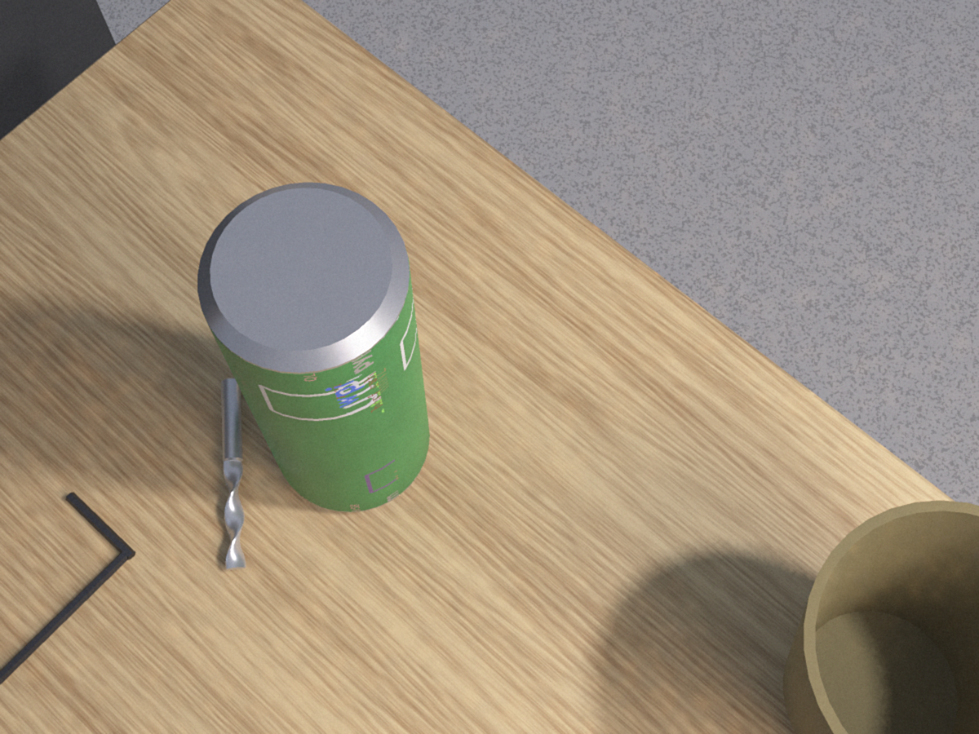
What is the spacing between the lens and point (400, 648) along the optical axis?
407 millimetres

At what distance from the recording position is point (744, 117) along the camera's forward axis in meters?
1.353

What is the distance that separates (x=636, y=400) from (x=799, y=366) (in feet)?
2.768

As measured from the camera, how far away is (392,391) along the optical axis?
0.340 metres

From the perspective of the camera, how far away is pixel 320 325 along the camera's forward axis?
303 millimetres

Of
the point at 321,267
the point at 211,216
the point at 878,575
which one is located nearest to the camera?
the point at 321,267

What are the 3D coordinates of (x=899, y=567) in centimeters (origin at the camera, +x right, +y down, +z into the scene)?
(12.3, 6.0, 37.6)

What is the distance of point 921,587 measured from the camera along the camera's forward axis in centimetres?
38.6

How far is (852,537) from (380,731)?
0.161 meters

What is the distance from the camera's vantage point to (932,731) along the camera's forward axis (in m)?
0.394

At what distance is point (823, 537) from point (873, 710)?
0.058 m

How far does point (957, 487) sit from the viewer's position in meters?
1.197

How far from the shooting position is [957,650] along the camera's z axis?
39.5cm

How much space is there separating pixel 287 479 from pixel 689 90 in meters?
1.050

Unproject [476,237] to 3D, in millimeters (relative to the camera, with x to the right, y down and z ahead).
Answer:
(-5, -48, 463)

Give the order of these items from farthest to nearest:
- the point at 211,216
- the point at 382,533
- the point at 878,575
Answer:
the point at 211,216
the point at 382,533
the point at 878,575

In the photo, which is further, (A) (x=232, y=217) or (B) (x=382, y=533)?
(B) (x=382, y=533)

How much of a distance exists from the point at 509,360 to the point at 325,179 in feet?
0.331

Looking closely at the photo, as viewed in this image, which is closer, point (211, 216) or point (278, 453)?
point (278, 453)

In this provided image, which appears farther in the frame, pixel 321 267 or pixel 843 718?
pixel 843 718

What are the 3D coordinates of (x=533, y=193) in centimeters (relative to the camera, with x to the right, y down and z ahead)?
(1.6, -6.5, 47.1)

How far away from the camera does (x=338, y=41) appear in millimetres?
496

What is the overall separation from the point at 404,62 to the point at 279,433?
42.67 inches
